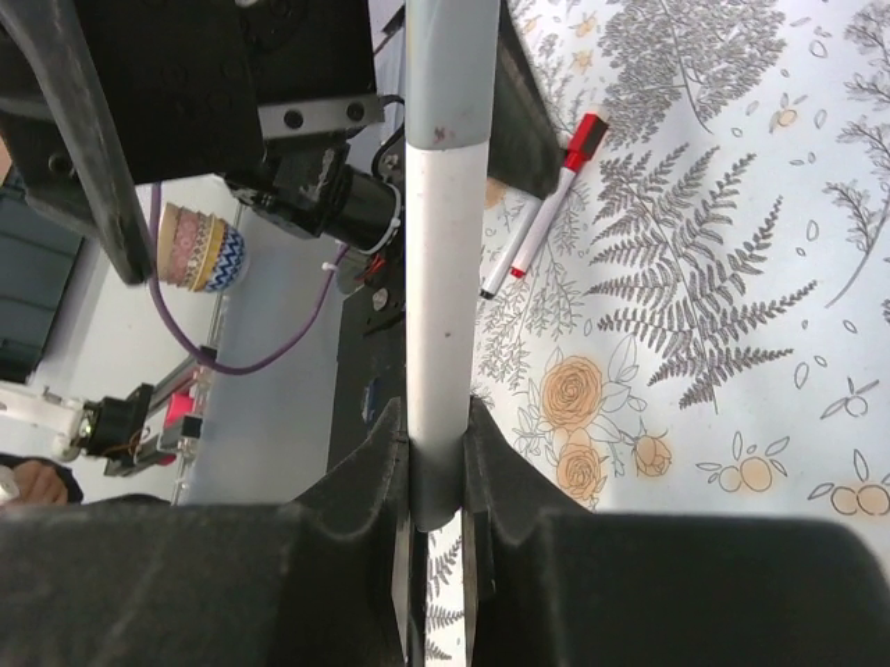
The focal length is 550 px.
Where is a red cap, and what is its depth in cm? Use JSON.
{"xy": [586, 142], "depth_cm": 31.8}
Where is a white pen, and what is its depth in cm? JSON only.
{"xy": [492, 284], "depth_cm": 35.1}
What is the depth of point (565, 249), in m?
0.319
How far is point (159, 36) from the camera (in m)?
0.137
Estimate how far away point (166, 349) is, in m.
2.150
